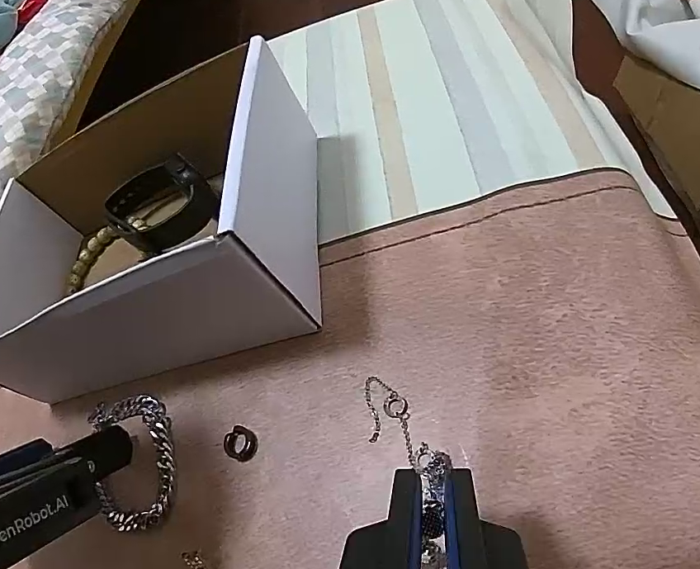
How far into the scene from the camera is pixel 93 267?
0.952ft

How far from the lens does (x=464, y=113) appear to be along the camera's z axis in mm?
241

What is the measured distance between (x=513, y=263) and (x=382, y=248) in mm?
56

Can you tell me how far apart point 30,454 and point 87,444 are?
6.3cm

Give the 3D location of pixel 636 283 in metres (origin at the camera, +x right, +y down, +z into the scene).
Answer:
(0.104, -0.003, 0.167)

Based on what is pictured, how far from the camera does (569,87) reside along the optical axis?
0.232m

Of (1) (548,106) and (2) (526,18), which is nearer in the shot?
(1) (548,106)

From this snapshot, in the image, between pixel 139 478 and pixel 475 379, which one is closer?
pixel 475 379

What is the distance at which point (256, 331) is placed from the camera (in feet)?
0.657

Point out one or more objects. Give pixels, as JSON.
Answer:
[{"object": "thin silver necklace", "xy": [390, 412]}]

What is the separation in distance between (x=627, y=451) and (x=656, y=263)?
0.074 metres

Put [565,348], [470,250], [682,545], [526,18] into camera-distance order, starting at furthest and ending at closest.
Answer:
[526,18]
[470,250]
[565,348]
[682,545]

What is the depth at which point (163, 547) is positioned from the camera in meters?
0.184

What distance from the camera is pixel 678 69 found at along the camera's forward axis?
50.8cm

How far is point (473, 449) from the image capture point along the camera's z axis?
0.160 m

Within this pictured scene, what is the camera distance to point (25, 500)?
0.399 feet

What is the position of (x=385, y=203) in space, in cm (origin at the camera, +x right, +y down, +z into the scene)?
(1.5, -3.6, 22.7)

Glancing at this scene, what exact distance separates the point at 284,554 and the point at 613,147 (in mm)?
226
